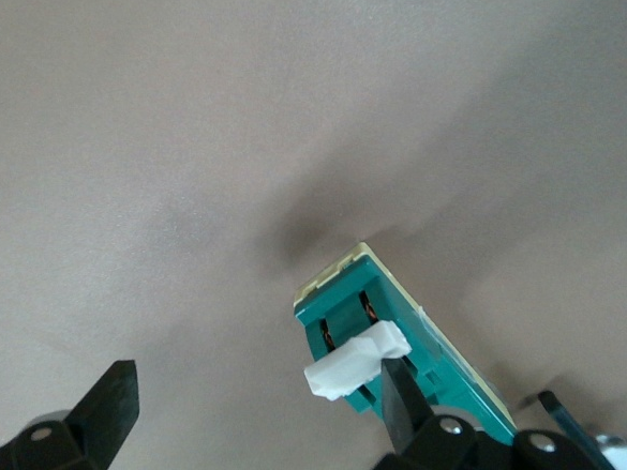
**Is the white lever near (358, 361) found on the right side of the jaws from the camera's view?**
yes

